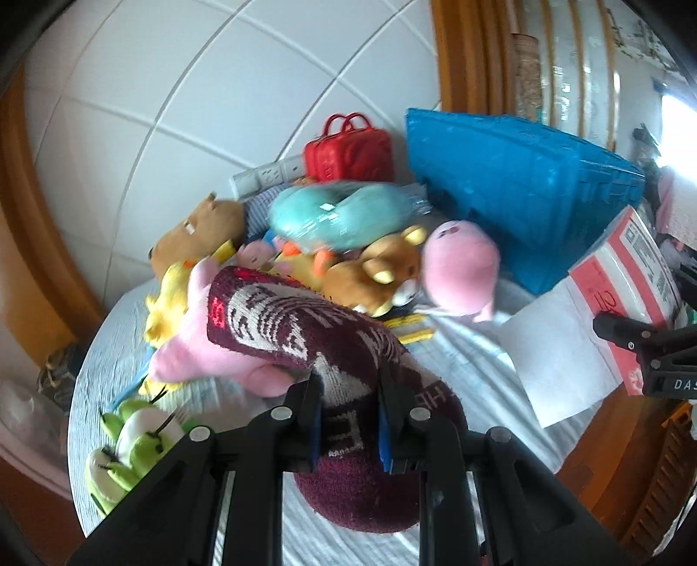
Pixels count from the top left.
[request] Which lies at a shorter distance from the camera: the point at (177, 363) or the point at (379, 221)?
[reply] The point at (177, 363)
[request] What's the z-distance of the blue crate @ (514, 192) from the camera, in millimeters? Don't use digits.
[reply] Three hundred seventy-six millimetres
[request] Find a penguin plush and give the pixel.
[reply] Not in view
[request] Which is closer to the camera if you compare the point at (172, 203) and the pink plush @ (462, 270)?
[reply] The pink plush @ (462, 270)
